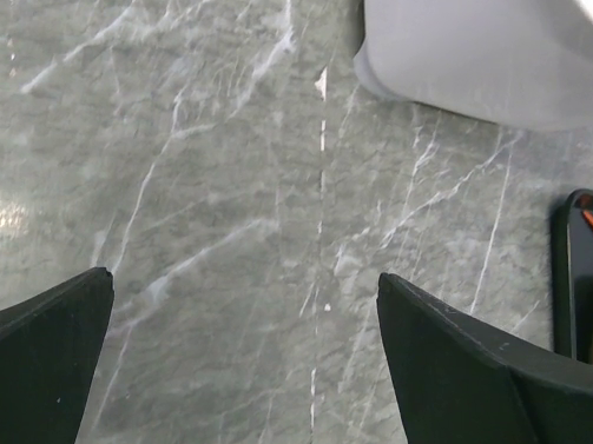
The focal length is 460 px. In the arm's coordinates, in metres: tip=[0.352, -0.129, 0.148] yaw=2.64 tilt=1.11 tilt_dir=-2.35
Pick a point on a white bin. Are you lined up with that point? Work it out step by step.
White bin: pixel (488, 30)
Where the gripper would land if lowered straight down: (141, 287)
Gap right in the image ≈ 0.143 m
Gap up in the image ≈ 0.136 m
Image right, in the arm's axes = (cos(yaw), sin(yaw)) = (cos(2.64), sin(2.64)) = (-0.877, 0.481)
Image up, in the arm's axes = (-sin(yaw), cos(yaw)) = (-0.481, -0.877)
Move = gap right · image right + gap up · image up = 0.143 · (-0.877, 0.481) + 0.136 · (-0.481, -0.877) = (-0.191, -0.050) m
Goal = tip + move = (0.352, -0.129) + (-0.191, -0.050) = (0.161, -0.179) m
Length of the move = √((-0.191)² + (-0.050)²) = 0.197 m
Lined up (within 0.02 m)? 0.197 ≥ 0.02, so no
